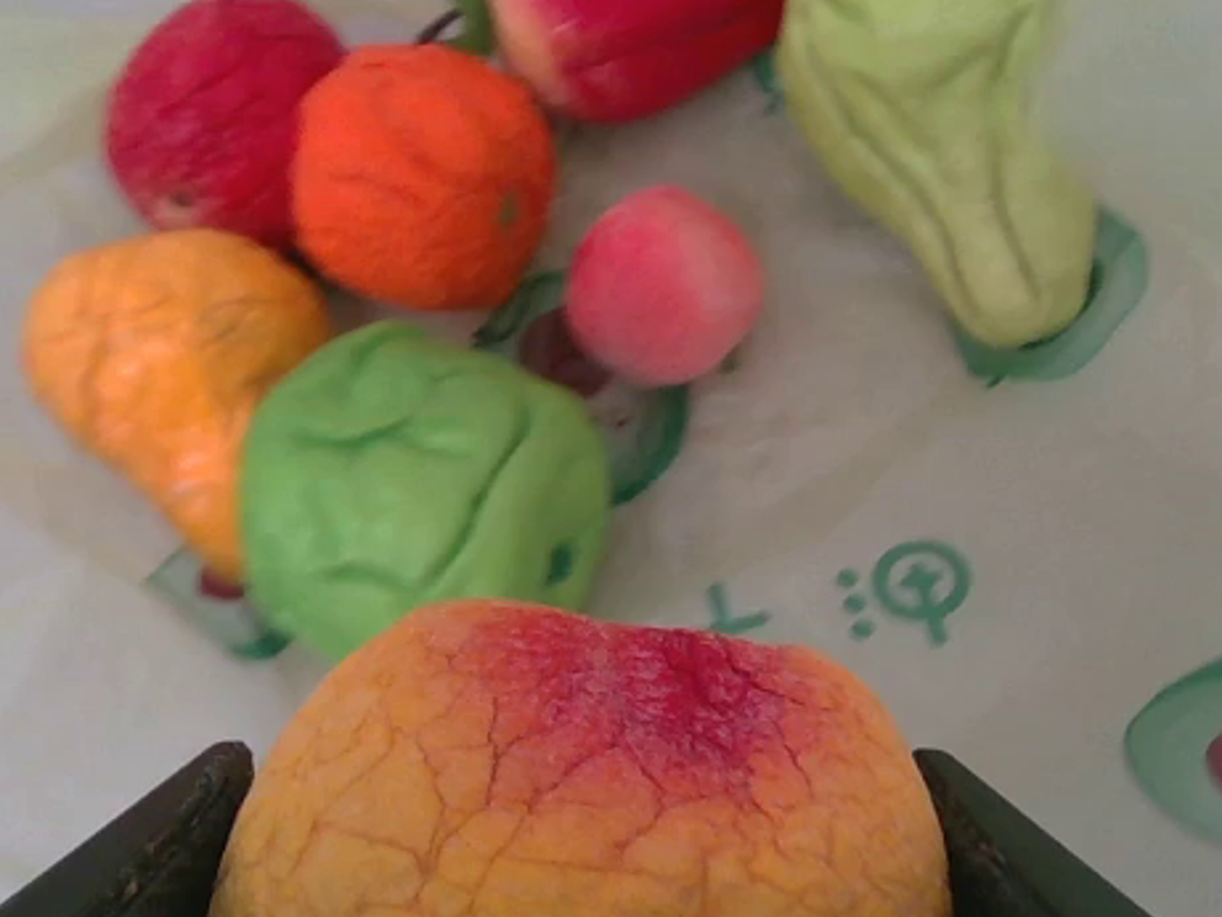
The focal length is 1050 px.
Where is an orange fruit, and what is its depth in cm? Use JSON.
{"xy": [587, 857], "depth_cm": 7.0}
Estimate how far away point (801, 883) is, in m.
0.071
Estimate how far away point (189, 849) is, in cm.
7.7
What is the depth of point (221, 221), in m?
0.244
